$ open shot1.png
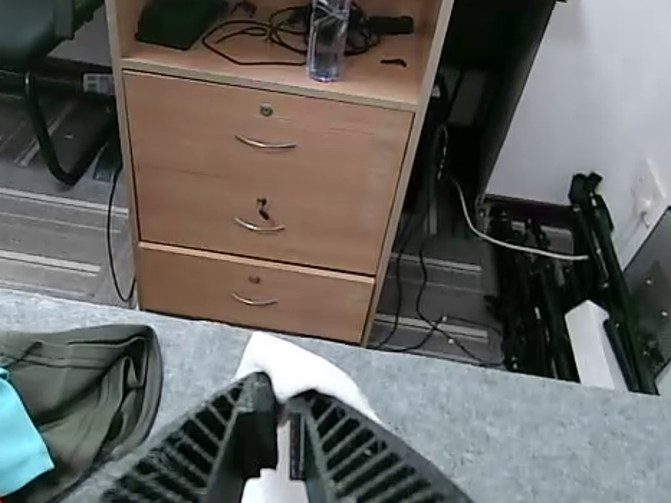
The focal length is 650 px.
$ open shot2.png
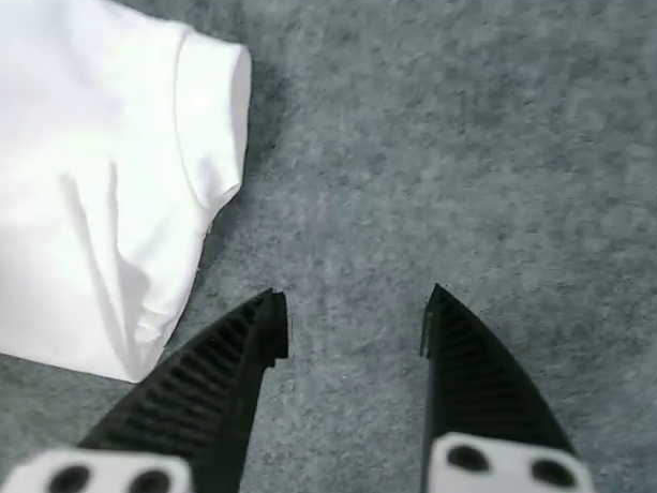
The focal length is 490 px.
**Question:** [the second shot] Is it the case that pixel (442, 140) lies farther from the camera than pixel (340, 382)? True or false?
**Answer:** false

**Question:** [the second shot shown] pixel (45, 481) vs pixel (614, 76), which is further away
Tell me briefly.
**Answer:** Pixel (614, 76).

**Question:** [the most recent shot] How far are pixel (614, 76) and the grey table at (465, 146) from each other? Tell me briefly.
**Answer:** My estimate is 0.06 meters.

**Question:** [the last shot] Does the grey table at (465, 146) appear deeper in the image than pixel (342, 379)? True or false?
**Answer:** false

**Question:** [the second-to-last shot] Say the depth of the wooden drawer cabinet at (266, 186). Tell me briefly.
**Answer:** The camera is 1.18 meters from the wooden drawer cabinet at (266, 186).

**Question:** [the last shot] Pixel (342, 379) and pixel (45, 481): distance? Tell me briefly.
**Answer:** I'd say 0.16 meters.

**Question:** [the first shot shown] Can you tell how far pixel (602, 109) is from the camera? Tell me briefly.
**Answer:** That's 1.57 meters.

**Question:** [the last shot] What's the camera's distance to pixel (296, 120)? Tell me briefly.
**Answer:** Roughly 0.18 meters.

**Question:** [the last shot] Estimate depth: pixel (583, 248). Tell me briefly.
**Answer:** Roughly 0.20 meters from the viewpoint.

